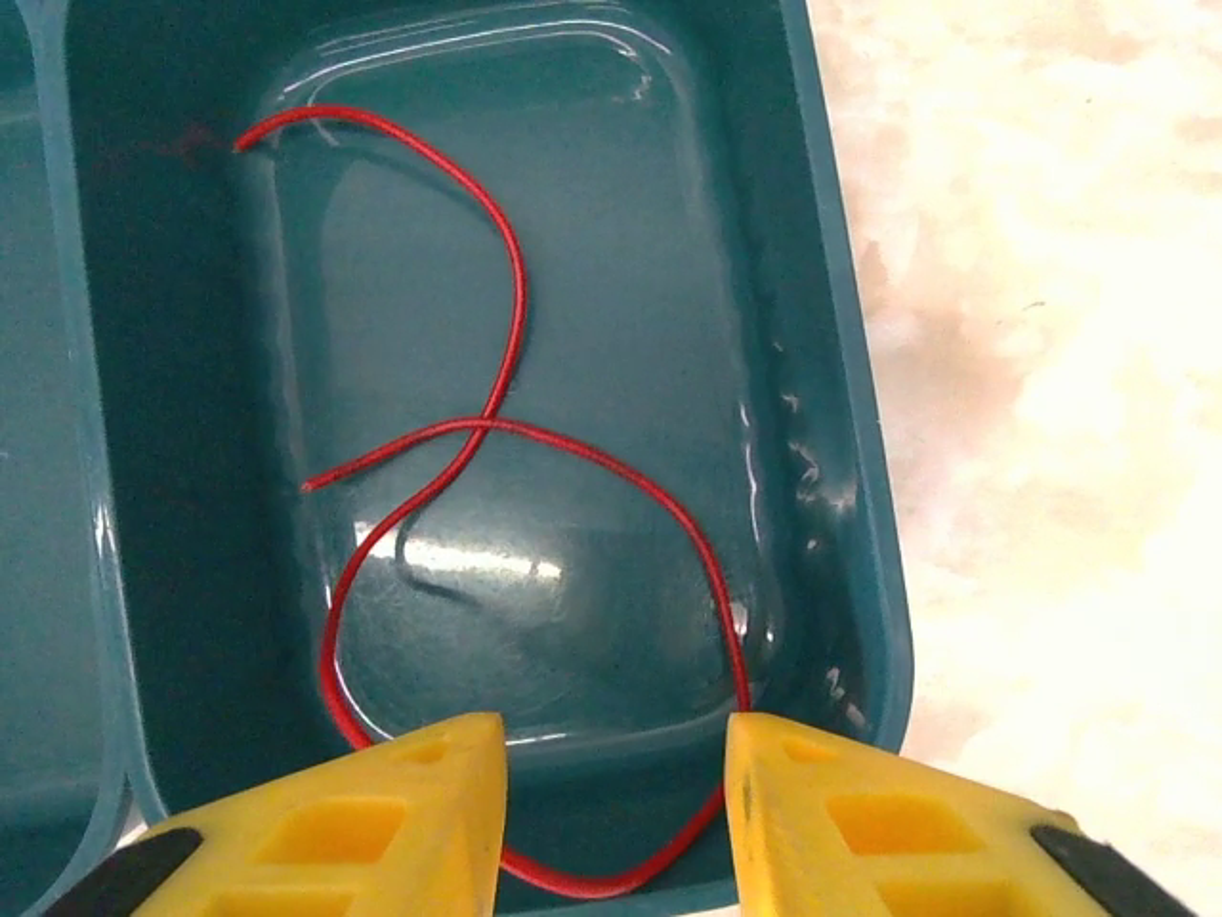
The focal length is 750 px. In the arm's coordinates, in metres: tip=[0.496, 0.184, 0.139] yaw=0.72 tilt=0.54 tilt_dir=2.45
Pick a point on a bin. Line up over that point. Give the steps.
Bin: pixel (850, 383)
Where the gripper would land: (652, 625)
Gap right in the picture ≈ 0.043 m
Gap up in the picture ≈ 0.057 m
Picture right, in the arm's axes = (cos(yaw), sin(yaw)) = (cos(0.72), sin(0.72)) = (0.752, 0.659)
Picture up, in the arm's axes = (-sin(yaw), cos(yaw)) = (-0.659, 0.752)
Move = gap right × picture right + gap up × picture up = 0.043 × (0.752, 0.659) + 0.057 × (-0.659, 0.752) = (-0.005, 0.071) m
Goal = tip + move = (0.496, 0.184) + (-0.005, 0.071) = (0.491, 0.255) m
Distance to move = √((-0.005)² + 0.071²) = 0.071 m
Lined up to begin with (within 0.02 m)? 0.071 ≥ 0.02, so no
